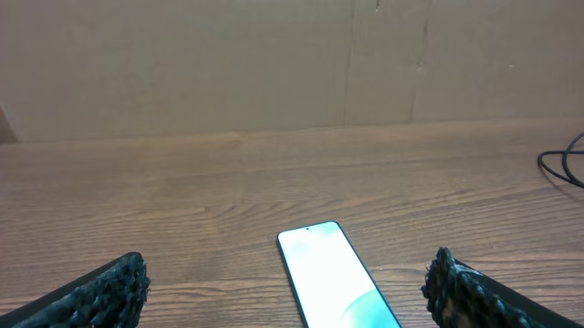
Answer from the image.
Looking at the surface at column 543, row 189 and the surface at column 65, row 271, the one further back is the surface at column 543, row 189.
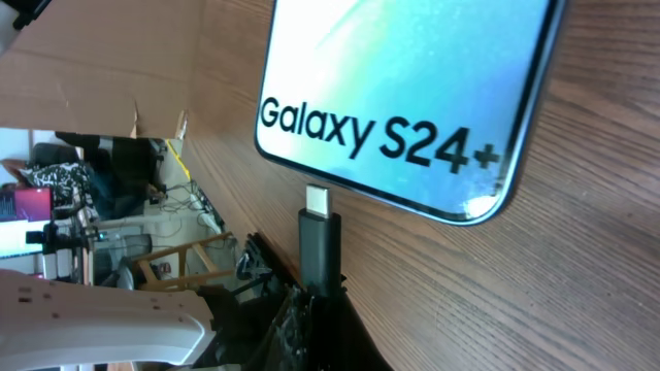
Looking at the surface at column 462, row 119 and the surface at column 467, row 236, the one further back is the surface at column 467, row 236.
